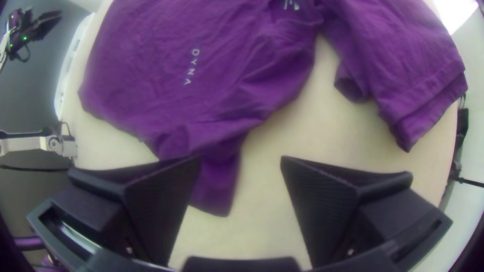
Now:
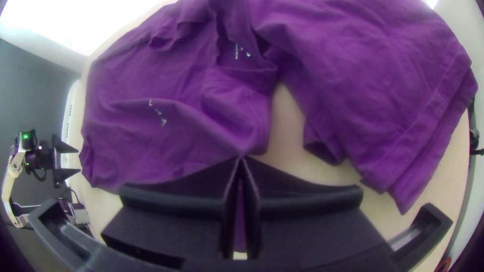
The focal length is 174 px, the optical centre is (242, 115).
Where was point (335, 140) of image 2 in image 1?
[362, 78]
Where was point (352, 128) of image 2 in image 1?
[376, 70]
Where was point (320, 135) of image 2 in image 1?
[352, 73]
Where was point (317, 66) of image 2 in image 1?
[358, 24]
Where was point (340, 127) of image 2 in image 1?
[368, 68]
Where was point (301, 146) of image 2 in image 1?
[331, 83]
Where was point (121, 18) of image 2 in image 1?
out of view
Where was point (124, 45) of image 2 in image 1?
out of view
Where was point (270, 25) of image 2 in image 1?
out of view
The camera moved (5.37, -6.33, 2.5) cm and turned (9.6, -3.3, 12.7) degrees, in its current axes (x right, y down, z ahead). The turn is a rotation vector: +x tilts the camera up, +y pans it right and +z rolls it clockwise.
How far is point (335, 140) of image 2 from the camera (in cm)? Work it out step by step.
Same point in image 1: (362, 78)
Lens distortion: too large to triangulate
Depth by eye ≈ 12.5 cm
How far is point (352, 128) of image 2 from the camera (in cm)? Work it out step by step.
Same point in image 1: (376, 70)
Lens distortion: too large to triangulate
Depth by eye ≈ 11.1 cm
